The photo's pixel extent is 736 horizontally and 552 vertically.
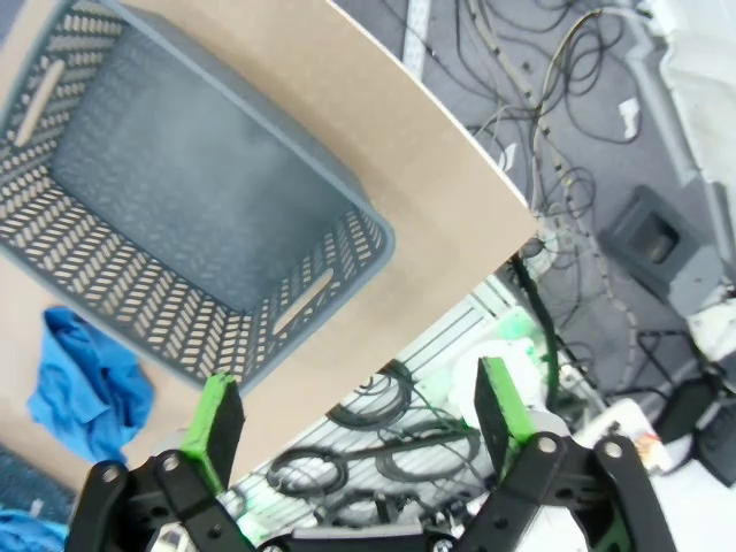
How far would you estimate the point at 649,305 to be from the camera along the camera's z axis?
176.2cm

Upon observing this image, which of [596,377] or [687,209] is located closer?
[687,209]

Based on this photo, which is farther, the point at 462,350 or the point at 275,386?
the point at 462,350

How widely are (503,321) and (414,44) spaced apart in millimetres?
857

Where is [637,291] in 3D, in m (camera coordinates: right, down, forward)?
(1.286, 0.013, 1.704)

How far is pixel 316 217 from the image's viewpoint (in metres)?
0.401

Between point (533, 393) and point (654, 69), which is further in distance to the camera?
point (654, 69)

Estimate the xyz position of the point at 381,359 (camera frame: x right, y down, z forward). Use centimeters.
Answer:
(1.7, 8.7, 51.2)

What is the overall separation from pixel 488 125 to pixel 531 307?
77.5 cm

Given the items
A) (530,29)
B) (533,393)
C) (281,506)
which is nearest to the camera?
(533,393)

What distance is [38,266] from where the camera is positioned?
273 millimetres

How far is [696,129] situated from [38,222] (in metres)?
1.864

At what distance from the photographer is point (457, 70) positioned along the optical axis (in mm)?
1135

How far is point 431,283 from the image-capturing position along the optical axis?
461mm

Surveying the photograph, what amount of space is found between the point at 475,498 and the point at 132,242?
946 mm

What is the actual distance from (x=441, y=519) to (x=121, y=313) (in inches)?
37.33

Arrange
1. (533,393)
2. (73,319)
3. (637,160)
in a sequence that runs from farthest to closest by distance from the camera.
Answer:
1. (637,160)
2. (533,393)
3. (73,319)

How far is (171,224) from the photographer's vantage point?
15.22 inches

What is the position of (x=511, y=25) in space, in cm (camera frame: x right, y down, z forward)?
(44.6, -81.7, 106.5)

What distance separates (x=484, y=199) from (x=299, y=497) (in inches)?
30.93

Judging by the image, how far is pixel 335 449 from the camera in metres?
0.823

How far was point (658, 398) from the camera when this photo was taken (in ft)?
6.806

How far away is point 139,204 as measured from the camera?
0.370m
